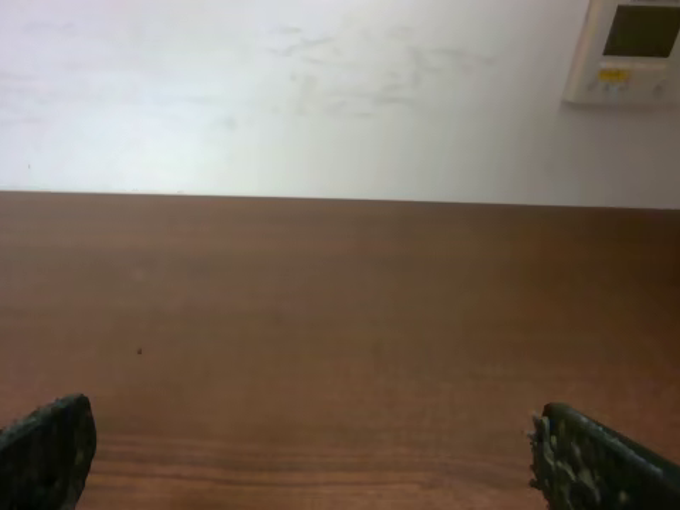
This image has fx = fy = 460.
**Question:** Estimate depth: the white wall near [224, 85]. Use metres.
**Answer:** 0.549 metres

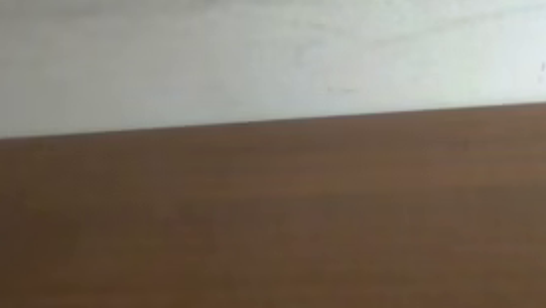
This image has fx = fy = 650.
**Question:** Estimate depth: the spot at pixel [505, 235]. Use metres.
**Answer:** 0.417 metres

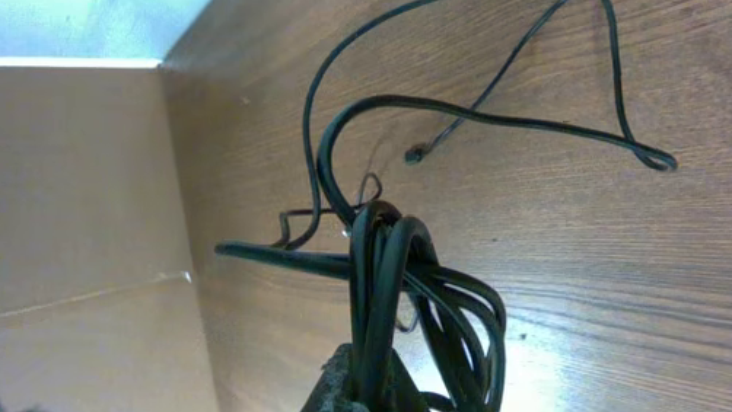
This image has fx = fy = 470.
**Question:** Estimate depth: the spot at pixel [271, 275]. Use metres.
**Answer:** 0.660 metres

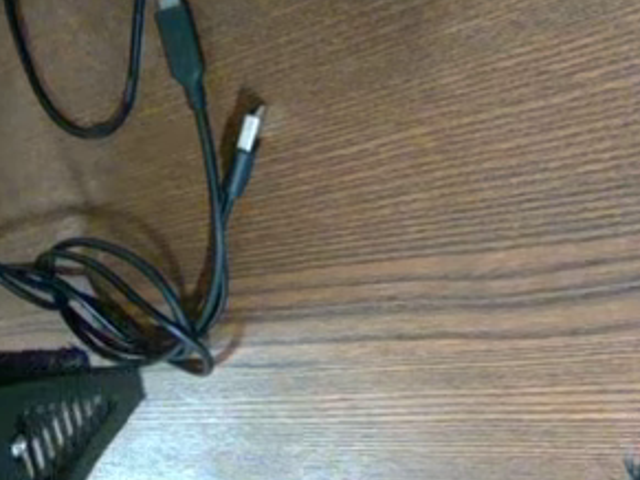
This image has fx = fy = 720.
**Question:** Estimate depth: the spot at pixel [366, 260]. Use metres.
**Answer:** 0.237 metres

